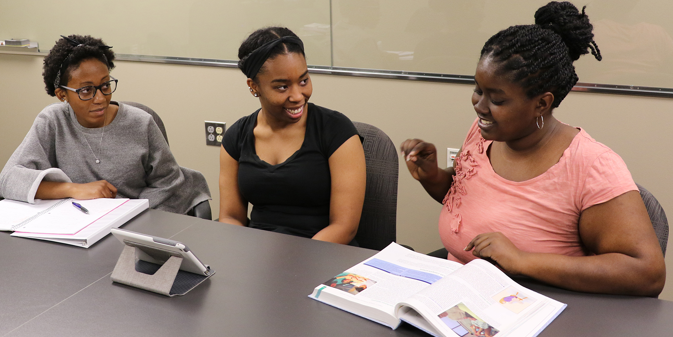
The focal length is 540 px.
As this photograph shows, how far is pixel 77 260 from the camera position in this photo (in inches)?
55.0

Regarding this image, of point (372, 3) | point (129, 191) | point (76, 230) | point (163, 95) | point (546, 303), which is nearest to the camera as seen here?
point (546, 303)

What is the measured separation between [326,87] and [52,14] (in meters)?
1.95

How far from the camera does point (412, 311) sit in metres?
1.08

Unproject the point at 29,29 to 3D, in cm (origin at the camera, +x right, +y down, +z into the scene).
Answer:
(-203, -91, 353)

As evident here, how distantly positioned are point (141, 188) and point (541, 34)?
4.89 ft

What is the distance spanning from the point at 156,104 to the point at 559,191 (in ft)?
8.56

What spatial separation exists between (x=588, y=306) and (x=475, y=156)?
0.57 metres

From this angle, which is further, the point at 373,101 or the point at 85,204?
the point at 373,101

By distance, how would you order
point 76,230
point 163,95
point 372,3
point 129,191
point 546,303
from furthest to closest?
point 163,95
point 372,3
point 129,191
point 76,230
point 546,303

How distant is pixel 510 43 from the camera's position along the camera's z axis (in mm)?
1337

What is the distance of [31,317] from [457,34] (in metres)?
2.01

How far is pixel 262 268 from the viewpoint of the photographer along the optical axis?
52.4 inches

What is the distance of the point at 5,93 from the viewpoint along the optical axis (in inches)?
147

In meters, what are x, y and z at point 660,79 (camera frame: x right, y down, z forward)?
(1.28, -0.35, 2.22)

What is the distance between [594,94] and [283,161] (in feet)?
4.56

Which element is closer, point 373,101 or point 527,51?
point 527,51

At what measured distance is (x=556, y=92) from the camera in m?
1.35

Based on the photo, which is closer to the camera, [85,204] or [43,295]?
[43,295]

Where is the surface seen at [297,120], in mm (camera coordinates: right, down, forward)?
(-130, -161, 1810)

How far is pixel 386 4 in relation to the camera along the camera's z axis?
2.58 m

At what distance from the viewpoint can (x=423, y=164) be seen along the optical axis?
5.29ft

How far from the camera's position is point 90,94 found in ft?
6.29
